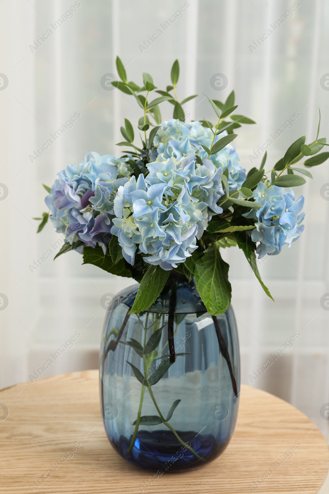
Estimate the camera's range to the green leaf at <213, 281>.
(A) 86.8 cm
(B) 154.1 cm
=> (A)
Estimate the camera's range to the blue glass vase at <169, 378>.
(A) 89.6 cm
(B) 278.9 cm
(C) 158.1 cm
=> (A)
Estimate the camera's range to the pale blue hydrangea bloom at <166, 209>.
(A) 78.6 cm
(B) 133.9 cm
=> (A)
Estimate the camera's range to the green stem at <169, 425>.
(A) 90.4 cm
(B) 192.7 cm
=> (A)
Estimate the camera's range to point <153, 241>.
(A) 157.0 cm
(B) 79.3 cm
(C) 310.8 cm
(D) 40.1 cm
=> (B)
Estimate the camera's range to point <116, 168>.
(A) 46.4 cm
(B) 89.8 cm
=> (B)
